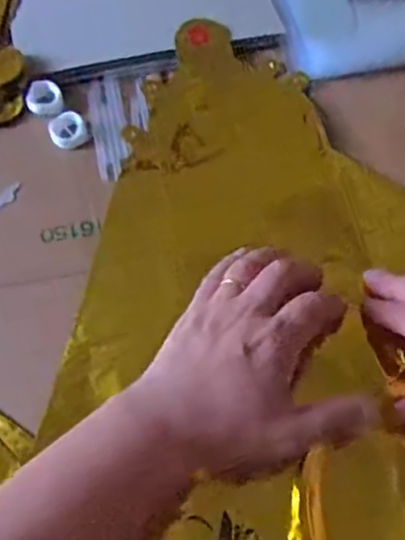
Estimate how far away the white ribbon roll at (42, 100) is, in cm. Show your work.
Opposite edges: (24, 101), (64, 101)
True size ≈ 2.9 cm
Size in the image = 64 - 24 = 40 px
Focal length ≈ 590 px
Depth = focal length · true size / size in the image = 590 · 2.9 / 40 = 42.8 cm
